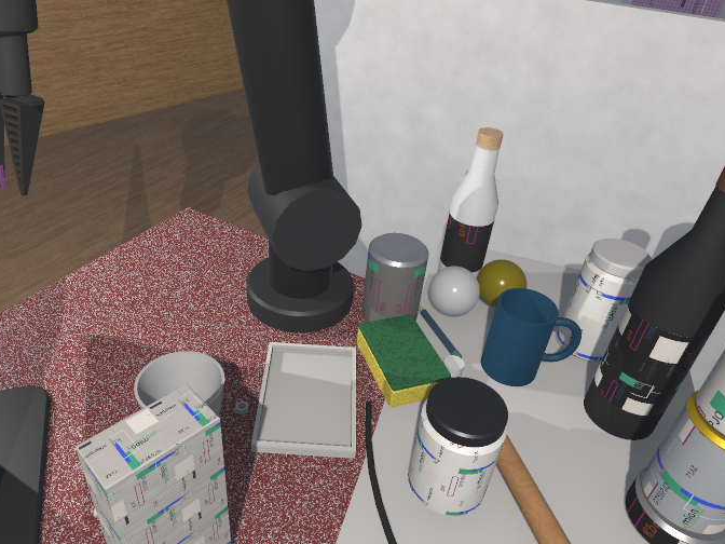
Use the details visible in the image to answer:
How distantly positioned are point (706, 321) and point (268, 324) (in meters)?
0.472

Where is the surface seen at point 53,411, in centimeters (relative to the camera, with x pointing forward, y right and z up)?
(59.4, -32.8, -14.8)

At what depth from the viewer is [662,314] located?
55.1 centimetres

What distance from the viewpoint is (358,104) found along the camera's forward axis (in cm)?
107.6

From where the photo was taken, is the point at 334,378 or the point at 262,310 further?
the point at 262,310

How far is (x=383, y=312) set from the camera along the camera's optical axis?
724mm

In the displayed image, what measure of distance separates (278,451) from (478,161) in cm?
41.8

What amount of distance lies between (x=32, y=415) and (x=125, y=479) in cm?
30.2

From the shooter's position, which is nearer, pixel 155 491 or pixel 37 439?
pixel 155 491

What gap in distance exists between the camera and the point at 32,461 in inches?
21.01

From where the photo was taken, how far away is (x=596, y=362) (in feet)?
2.416

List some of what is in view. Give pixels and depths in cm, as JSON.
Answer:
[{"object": "tray", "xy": [308, 402], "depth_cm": 63.5}, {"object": "cap", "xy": [454, 365], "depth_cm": 68.3}, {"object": "ball", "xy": [454, 290], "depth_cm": 74.1}]

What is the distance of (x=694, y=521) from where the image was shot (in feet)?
1.658

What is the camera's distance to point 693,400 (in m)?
0.494

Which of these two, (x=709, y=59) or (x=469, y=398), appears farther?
(x=709, y=59)

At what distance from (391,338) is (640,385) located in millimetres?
264

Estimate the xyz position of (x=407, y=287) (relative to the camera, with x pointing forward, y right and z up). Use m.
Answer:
(0.701, 0.054, -0.019)

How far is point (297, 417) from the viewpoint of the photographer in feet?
2.024
